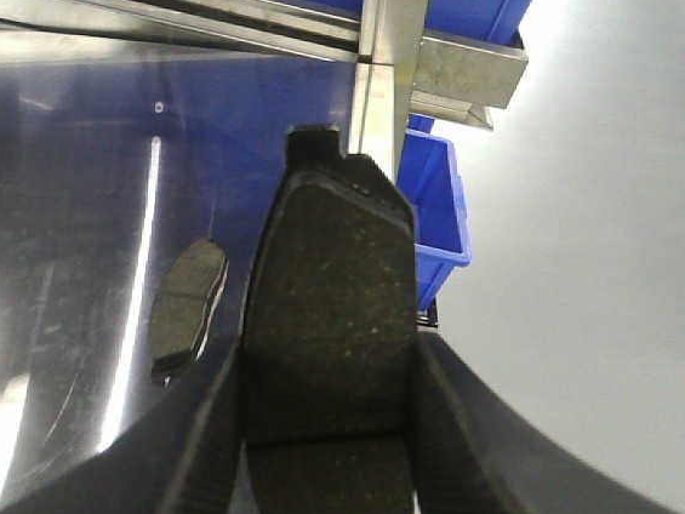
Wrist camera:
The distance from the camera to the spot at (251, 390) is 12 cm.
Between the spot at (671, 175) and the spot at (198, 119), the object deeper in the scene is the spot at (671, 175).
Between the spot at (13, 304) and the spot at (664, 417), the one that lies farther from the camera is the spot at (664, 417).
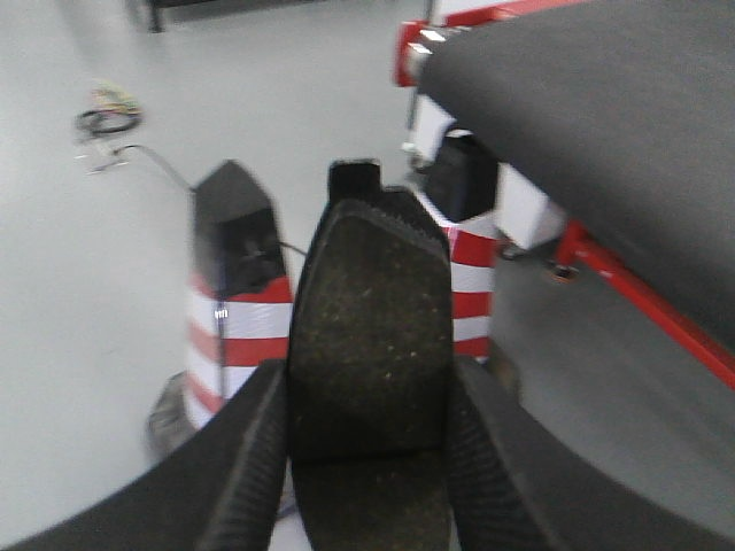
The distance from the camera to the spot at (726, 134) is 64 cm.
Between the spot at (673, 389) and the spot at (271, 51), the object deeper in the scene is the spot at (271, 51).
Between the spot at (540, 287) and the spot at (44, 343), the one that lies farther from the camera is the spot at (540, 287).
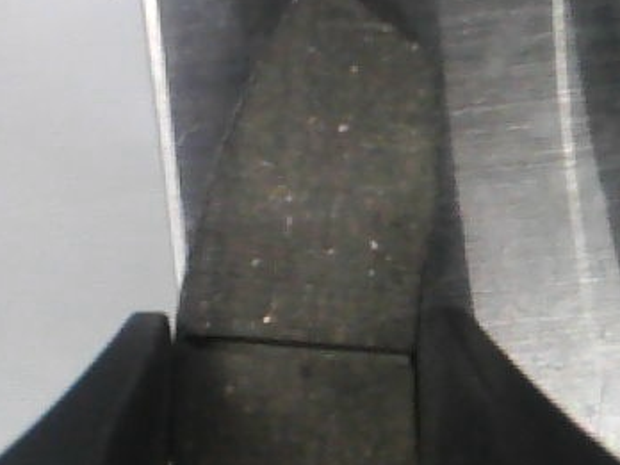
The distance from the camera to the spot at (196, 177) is 15 cm.
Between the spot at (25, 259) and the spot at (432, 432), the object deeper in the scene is the spot at (25, 259).
